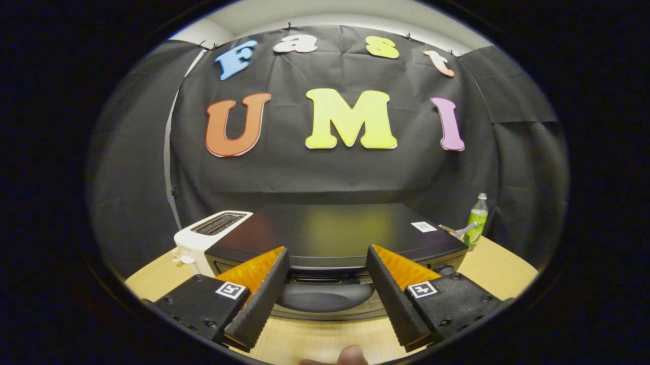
- Need the farther of the point at (385,70) and the white toaster seen at (211,236) from the camera. Reply in plain English.
- The more distant is the point at (385,70).
- Which is at a greater distance from the camera, the point at (321,244) or the point at (361,79)? Reply in plain English.
- It's the point at (361,79).
- How far off is the toaster oven seen at (335,238) from whoever took this picture? A rough figure will do. Reply in plain English.
- 0.21 meters.
- Range to the point at (447,109)? A rough figure will do. Reply in plain English.
- I'd say 0.55 meters.
- Quick sanity check: the point at (211,208) more than 1 meter out from the camera? True or false?
- false
- How much is the distance from the toaster oven seen at (335,238) to the white toaster seen at (211,236)? A rough figure will do. Reply in plain English.
- They're about 0.23 meters apart.
